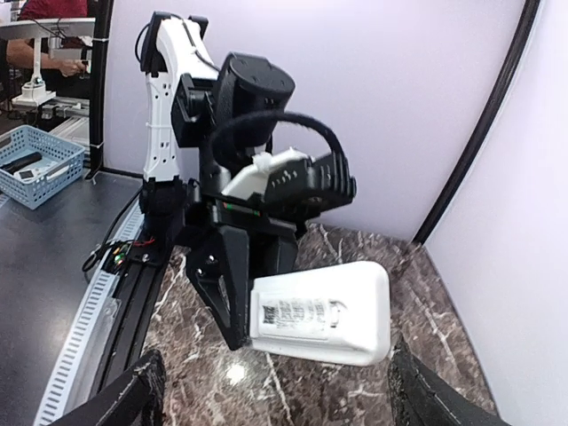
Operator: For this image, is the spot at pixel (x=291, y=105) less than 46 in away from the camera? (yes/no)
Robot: yes
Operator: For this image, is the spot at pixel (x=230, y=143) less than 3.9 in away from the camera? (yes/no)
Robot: no
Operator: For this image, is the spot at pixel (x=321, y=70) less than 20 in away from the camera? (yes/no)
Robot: no
